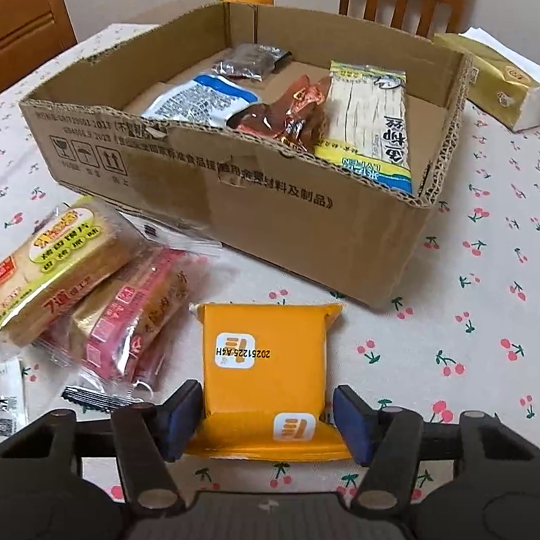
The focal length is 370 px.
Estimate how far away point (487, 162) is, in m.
0.262
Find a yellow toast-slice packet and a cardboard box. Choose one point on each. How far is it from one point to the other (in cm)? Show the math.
Yellow toast-slice packet: at (262, 353), depth ≈ 13.6 cm
Cardboard box: at (271, 201), depth ≈ 15.5 cm
Gap in the image plane ≈ 6.2 cm
Depth gap = 15.5 - 13.6 = 1.9 cm
Total distance = sqrt(gap in the image plane^2 + depth gap^2) = sqrt(6.2^2 + 1.9^2) = 6.5 cm
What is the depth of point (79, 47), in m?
0.404
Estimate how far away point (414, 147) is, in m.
0.242
